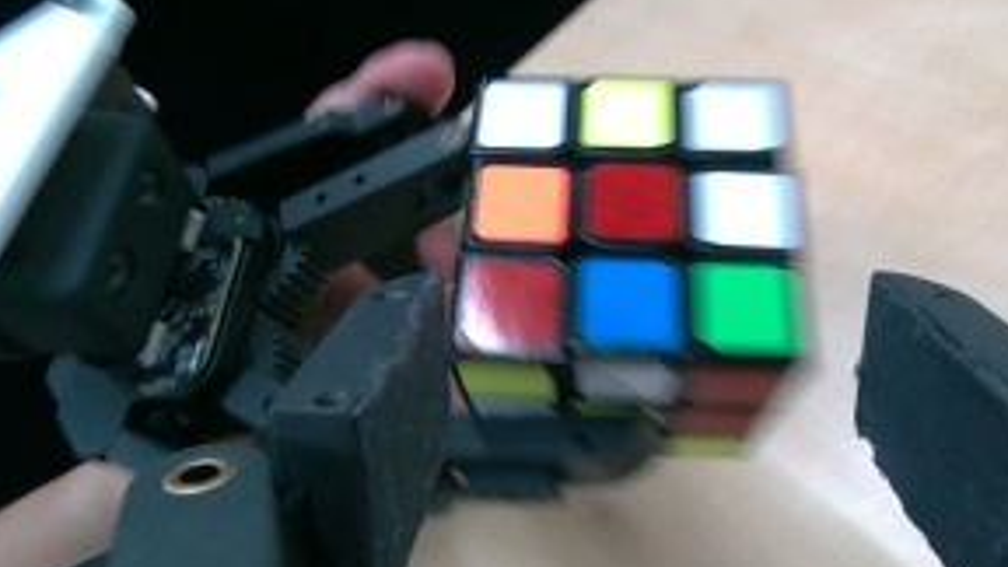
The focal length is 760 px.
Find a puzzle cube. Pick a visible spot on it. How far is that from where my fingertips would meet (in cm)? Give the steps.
Where the fingertips would meet: pixel (653, 324), depth ≈ 11.2 cm
Puzzle cube: pixel (628, 285), depth ≈ 12.4 cm
Forward = object depth - fingertip depth = 12.4 - 11.2 = 1.2 cm
Right of the fingertips ≈ -0.3 cm
Down from the fingertips ≈ -0.6 cm
Distance = √(forward² + right² + down²) = √(1.2² + (-0.3)² + (-0.6)²) = 1.4 cm
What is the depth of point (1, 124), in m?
0.132
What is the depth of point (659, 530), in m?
0.236
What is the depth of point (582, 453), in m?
0.132
